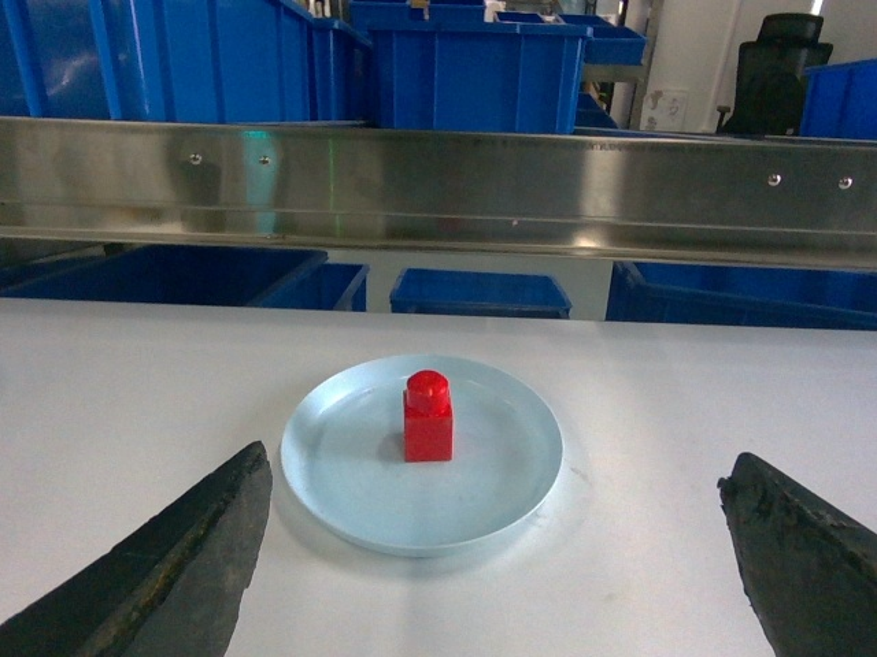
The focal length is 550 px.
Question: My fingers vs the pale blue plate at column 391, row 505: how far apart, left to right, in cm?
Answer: 5 cm left.

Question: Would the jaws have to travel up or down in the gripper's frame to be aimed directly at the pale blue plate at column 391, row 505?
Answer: The gripper should go down.

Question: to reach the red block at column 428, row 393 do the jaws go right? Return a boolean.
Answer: False

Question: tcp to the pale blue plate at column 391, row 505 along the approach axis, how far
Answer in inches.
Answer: 6 in from the fingertips.

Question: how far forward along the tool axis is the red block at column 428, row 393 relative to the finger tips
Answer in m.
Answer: 0.20 m along the approach axis.

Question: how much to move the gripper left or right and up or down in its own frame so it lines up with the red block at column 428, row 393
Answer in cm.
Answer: Move the gripper 3 cm left and 13 cm down.

